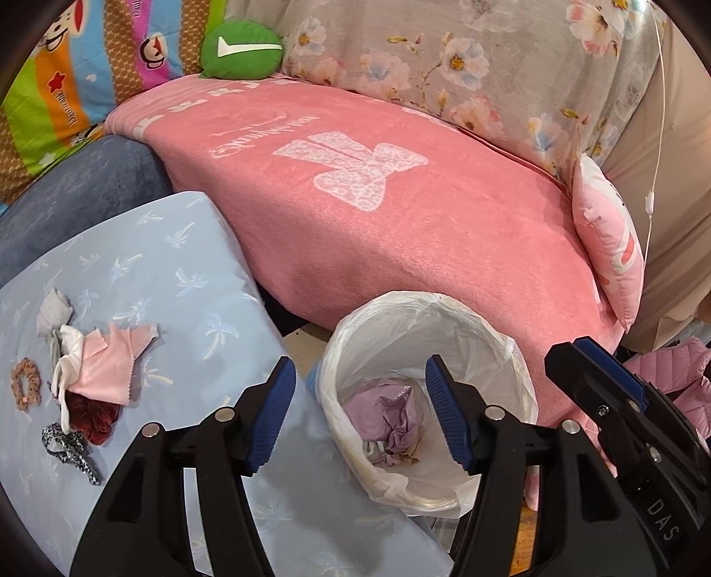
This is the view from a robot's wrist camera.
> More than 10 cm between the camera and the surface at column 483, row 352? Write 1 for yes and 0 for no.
1
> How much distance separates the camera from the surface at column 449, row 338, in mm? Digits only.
366
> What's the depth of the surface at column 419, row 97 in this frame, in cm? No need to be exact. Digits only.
74
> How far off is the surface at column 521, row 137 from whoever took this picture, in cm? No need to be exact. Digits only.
65
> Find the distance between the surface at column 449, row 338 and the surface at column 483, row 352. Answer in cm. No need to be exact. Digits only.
5
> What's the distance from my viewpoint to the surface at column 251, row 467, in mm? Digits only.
63
